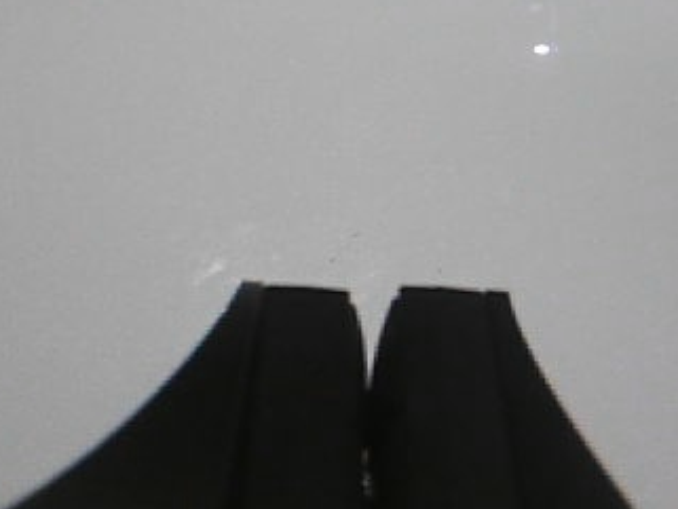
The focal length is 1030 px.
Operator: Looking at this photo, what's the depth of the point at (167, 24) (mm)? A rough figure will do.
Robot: approximately 582 mm
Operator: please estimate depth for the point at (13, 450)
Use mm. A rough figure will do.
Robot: approximately 401 mm
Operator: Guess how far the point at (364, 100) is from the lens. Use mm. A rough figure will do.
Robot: approximately 522 mm
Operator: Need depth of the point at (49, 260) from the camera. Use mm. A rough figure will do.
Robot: approximately 464 mm
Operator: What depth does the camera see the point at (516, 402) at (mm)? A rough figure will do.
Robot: approximately 96 mm
